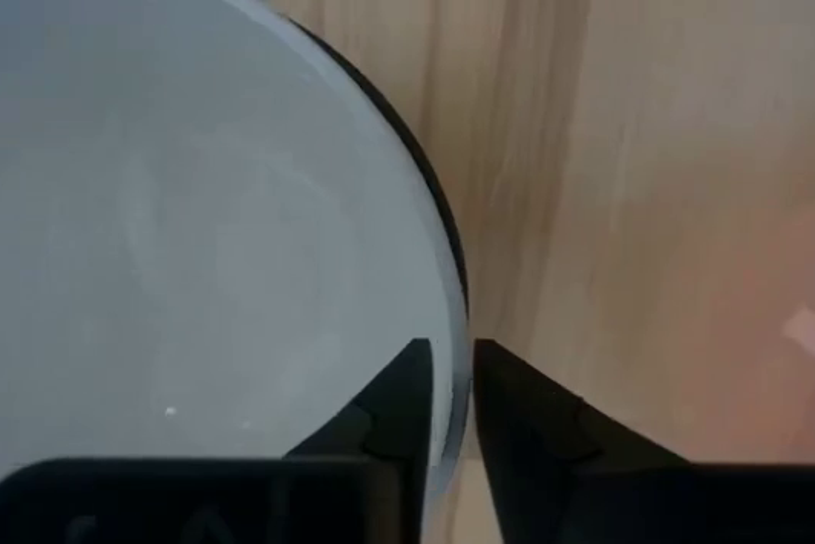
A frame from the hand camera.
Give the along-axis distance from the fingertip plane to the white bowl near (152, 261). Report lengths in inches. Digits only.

2.6

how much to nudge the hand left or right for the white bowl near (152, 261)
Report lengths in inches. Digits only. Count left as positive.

4.0

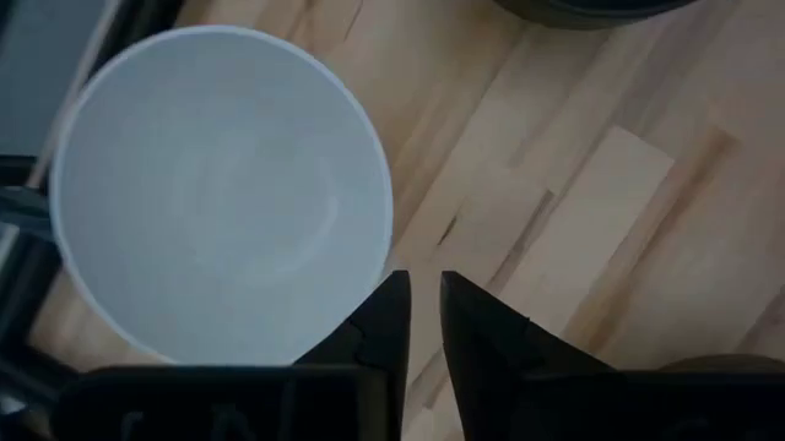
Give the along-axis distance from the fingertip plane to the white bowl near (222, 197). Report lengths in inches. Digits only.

5.3

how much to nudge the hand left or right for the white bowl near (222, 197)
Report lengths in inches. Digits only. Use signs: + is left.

4.6

